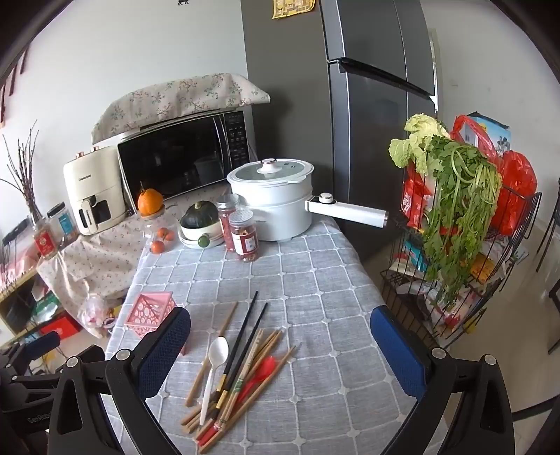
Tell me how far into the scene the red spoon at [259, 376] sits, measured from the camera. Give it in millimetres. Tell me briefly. The distance from the camera to the red spoon at [259, 376] is 288mm.
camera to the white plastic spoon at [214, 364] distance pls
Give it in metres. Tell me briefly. Measured from the camera, the white plastic spoon at [214, 364] is 0.309m away.
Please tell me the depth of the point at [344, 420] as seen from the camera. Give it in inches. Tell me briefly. Along the camera's viewing axis, the point at [344, 420] is 8.4in out.
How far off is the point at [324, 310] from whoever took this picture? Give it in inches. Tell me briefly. Measured from the camera, the point at [324, 310] is 15.4in away.
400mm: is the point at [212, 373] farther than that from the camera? no
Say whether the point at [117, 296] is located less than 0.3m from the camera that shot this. no
